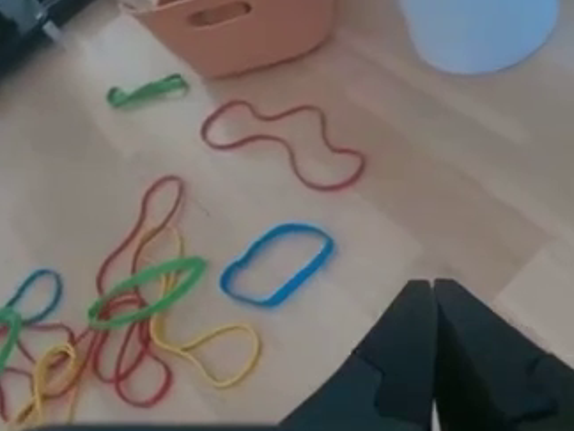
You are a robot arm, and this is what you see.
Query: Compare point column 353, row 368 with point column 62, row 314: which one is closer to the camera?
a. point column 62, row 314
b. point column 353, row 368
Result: b
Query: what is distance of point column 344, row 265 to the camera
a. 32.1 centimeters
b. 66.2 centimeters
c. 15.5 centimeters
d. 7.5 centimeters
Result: a
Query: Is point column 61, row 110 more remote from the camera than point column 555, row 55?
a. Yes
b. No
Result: a
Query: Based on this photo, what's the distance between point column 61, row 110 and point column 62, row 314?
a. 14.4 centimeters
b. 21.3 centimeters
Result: b
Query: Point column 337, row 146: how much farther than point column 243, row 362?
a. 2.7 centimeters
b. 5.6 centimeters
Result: b
